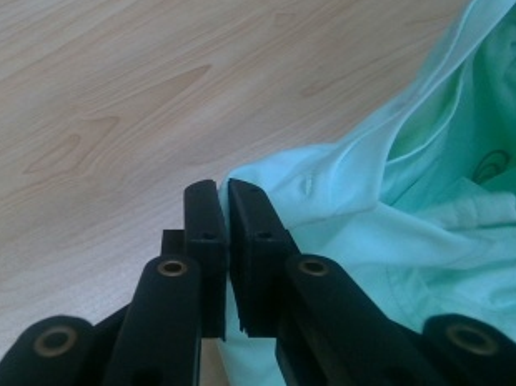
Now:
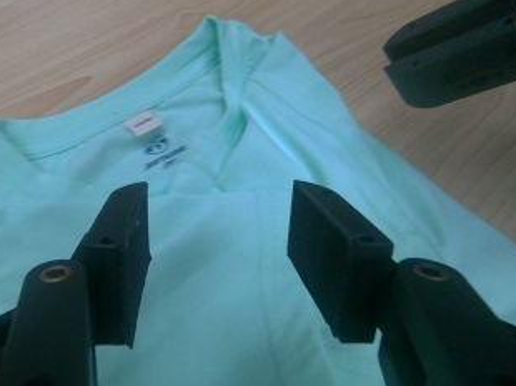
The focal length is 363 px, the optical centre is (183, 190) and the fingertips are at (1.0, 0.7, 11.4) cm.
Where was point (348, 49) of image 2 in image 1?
[411, 49]
